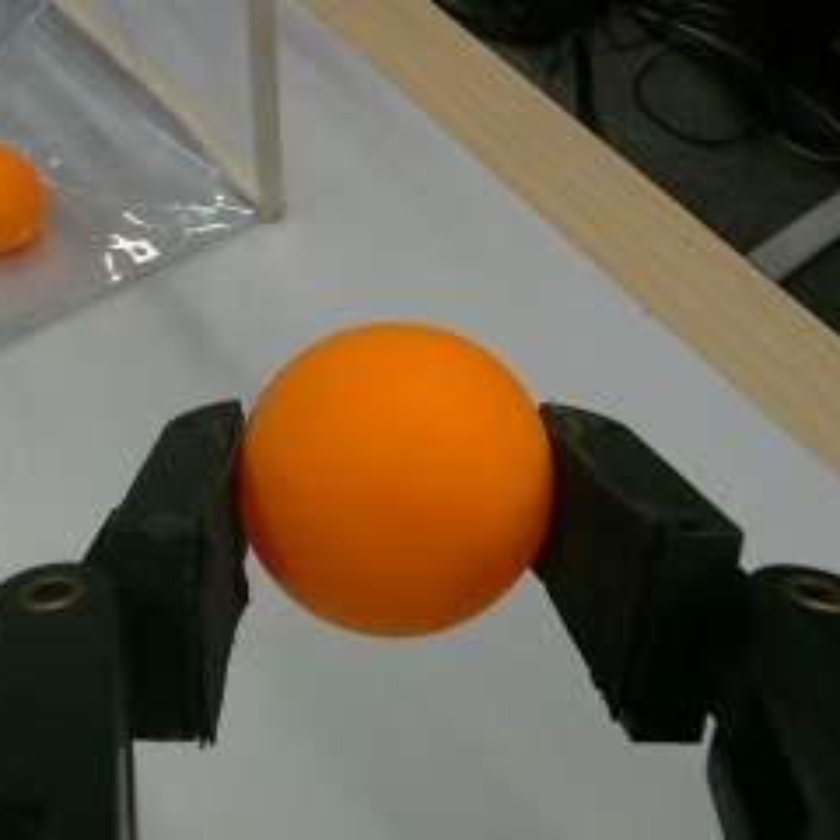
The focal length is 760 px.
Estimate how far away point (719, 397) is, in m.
0.316
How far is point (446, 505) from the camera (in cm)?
7.8
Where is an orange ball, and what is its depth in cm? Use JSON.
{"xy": [393, 467], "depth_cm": 7.7}
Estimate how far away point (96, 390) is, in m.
0.279
